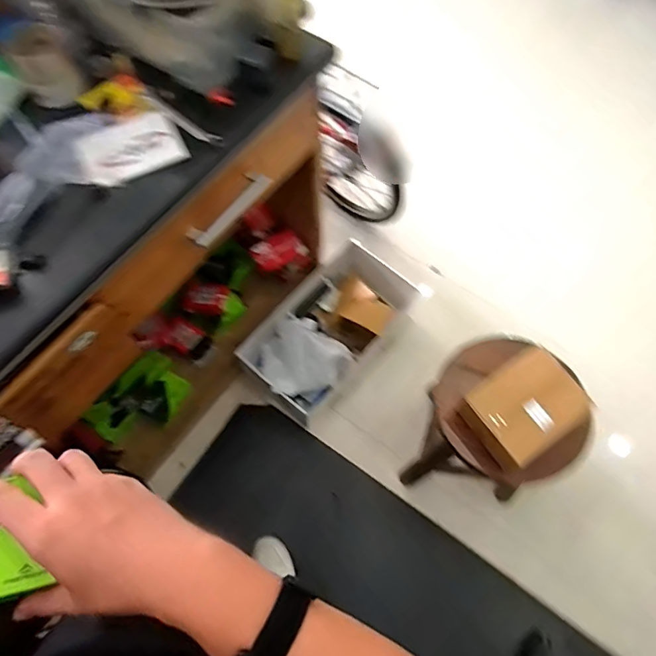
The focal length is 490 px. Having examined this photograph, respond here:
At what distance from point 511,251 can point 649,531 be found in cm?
96.6

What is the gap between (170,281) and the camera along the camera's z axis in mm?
848

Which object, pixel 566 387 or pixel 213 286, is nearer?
pixel 566 387

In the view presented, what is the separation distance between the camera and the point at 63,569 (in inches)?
11.81

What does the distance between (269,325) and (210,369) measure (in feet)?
0.721

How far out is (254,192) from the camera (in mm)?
872

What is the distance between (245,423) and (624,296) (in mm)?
1353

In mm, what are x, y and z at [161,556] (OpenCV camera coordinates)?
(-106, 145, 309)

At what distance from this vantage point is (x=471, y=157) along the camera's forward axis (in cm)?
187.7

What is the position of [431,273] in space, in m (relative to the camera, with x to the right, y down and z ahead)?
(0.376, -0.198, 1.768)

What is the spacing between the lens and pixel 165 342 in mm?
1354

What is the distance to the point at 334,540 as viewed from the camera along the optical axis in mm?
1464

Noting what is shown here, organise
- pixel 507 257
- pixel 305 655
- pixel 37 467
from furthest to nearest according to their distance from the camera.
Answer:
pixel 507 257 > pixel 37 467 > pixel 305 655

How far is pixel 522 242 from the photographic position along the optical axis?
5.850 feet

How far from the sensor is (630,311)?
1.641 metres

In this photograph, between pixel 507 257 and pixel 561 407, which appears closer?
pixel 561 407

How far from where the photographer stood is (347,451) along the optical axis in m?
1.510

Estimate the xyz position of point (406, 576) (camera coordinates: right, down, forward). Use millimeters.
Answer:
(225, 712, 1395)

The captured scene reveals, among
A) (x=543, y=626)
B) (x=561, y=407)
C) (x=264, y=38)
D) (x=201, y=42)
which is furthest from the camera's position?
(x=543, y=626)

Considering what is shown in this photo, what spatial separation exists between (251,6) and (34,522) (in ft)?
2.573

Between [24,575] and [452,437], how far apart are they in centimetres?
92.2

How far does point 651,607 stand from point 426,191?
4.803ft

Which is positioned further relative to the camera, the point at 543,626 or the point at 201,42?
the point at 543,626
